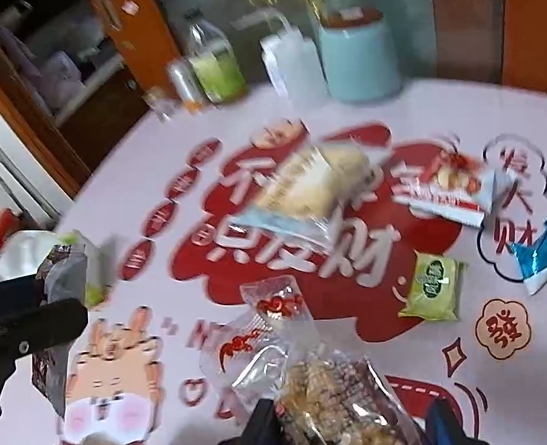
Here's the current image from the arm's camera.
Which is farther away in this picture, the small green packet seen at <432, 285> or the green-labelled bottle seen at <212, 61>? The green-labelled bottle
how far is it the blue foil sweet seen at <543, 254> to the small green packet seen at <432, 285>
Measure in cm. 10.7 centimetres
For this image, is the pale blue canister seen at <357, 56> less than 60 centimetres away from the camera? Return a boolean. True
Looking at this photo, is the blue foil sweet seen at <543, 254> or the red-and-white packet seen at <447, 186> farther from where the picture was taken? The red-and-white packet
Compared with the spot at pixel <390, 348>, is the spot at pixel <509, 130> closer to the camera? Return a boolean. False
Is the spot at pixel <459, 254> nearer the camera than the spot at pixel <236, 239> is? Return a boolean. True
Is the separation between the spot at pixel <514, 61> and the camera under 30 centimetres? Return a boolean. False
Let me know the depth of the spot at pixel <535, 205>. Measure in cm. 31.6 centimetres
